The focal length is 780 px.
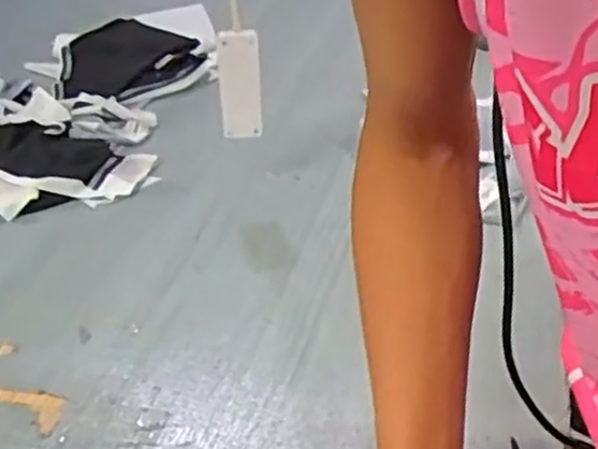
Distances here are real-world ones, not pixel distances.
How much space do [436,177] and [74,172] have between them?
632 mm

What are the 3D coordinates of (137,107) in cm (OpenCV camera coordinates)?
(-23.2, -16.8, 114.0)

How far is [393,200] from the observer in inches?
16.20

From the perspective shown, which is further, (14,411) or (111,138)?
(111,138)

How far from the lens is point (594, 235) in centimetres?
26.7

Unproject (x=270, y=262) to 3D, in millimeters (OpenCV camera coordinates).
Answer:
(-30, 40, 817)

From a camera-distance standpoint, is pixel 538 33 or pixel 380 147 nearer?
pixel 538 33

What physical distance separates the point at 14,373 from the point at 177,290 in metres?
0.17

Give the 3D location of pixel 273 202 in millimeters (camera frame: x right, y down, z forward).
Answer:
(-30, -26, 922)

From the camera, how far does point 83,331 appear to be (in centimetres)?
73.1

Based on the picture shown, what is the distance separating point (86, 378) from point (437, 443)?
38.1 centimetres

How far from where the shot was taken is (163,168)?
1.00 metres

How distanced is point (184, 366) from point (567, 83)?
0.51 metres

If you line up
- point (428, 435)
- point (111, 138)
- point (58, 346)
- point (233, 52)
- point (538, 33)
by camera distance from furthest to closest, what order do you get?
point (111, 138) > point (233, 52) > point (58, 346) > point (428, 435) > point (538, 33)

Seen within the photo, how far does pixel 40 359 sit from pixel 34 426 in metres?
0.08

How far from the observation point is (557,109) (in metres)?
0.24

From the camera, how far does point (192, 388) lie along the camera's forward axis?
2.183 feet

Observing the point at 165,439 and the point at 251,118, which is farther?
the point at 251,118

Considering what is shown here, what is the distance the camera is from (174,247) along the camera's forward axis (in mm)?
849

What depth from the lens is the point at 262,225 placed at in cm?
87.9

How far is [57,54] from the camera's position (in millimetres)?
1351

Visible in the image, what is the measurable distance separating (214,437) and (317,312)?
0.17m

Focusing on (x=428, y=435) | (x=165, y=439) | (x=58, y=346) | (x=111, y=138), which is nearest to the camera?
(x=428, y=435)
